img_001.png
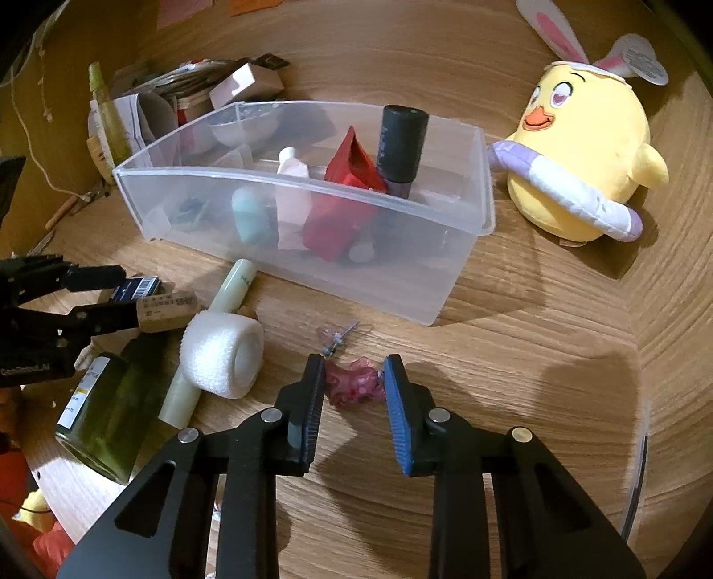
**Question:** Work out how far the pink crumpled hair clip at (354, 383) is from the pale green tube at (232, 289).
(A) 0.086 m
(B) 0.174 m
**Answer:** (A) 0.086 m

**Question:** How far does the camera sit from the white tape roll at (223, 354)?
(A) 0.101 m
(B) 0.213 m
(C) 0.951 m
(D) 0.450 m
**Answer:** (A) 0.101 m

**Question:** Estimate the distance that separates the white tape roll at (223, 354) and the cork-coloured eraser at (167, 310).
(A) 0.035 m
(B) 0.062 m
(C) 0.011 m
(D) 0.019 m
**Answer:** (B) 0.062 m

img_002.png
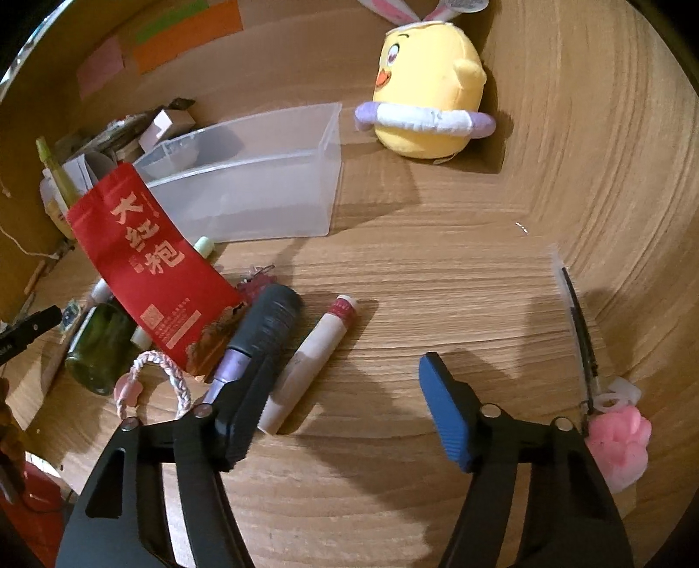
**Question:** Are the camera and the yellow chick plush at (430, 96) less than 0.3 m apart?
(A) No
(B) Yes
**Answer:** (B) Yes

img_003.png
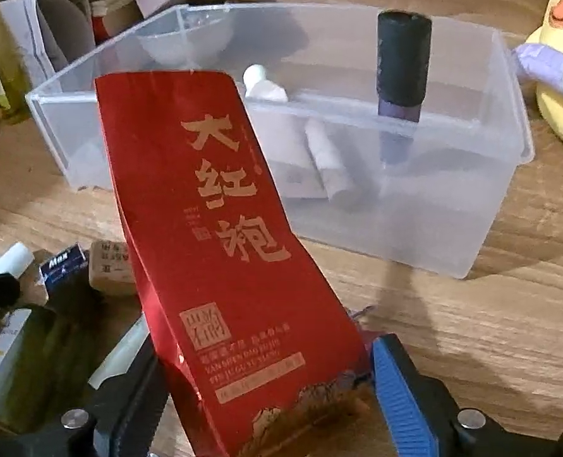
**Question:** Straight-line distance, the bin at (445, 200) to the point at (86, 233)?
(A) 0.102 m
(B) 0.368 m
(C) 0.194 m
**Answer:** (C) 0.194 m

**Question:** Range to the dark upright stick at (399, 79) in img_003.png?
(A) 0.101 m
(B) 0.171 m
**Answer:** (B) 0.171 m

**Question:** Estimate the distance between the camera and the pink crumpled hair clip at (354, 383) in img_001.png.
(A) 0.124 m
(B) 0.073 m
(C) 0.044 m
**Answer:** (A) 0.124 m

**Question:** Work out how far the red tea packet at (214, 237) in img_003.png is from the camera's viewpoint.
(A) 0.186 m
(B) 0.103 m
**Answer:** (B) 0.103 m

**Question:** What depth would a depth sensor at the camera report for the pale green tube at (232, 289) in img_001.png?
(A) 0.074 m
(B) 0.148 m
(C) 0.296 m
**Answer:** (B) 0.148 m

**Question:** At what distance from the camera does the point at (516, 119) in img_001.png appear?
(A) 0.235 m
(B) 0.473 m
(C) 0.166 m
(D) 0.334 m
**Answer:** (A) 0.235 m

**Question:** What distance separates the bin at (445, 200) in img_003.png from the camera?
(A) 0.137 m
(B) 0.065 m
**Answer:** (A) 0.137 m

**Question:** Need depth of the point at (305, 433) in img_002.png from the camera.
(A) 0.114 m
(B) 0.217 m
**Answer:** (A) 0.114 m

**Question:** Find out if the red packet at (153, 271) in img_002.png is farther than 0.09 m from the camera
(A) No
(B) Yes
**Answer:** (B) Yes

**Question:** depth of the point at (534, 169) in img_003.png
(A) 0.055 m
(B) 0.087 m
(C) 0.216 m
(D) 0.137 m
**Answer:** (C) 0.216 m

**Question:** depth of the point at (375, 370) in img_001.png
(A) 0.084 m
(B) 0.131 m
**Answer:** (B) 0.131 m

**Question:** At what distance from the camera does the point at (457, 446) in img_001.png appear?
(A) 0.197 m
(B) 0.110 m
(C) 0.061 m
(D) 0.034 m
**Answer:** (C) 0.061 m

